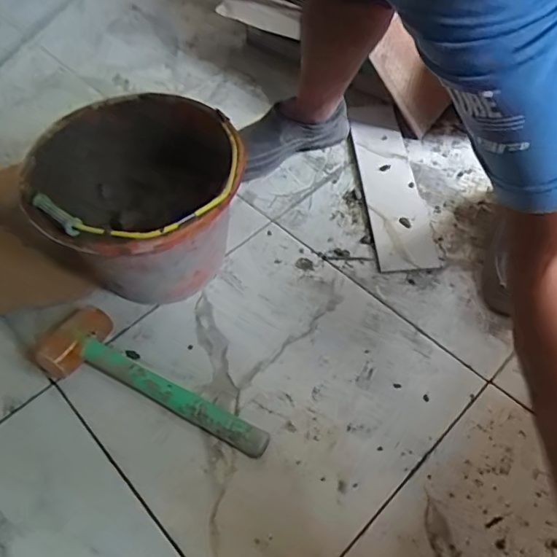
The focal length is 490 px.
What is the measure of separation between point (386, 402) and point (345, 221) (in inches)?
12.14

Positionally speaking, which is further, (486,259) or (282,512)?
(486,259)

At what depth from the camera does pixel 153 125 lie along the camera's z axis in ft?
2.382

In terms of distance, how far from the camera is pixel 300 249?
773 mm

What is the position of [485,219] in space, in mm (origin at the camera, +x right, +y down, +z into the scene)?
(330, -94, 790)

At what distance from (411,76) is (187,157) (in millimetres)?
436

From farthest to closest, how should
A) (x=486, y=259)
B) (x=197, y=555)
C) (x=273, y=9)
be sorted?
(x=273, y=9) > (x=486, y=259) > (x=197, y=555)

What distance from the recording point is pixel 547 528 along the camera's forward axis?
0.531m

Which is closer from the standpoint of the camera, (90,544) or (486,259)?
(90,544)

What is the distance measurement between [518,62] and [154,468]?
54.5 centimetres

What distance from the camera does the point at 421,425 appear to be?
0.601m

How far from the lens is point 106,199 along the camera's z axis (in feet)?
2.438

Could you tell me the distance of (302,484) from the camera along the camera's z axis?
1.867 feet

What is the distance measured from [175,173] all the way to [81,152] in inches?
5.72

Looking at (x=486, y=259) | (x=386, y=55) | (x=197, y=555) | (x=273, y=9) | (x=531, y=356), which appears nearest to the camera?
(x=531, y=356)

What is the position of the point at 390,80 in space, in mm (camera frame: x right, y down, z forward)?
(199, -351, 878)

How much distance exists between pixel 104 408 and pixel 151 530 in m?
0.156

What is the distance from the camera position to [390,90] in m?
0.883

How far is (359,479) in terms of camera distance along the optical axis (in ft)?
1.874

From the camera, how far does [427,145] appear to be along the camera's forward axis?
90.5cm

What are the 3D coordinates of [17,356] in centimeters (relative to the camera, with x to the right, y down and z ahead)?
(-36.8, 11.0, 69.6)

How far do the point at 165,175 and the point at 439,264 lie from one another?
0.436 meters
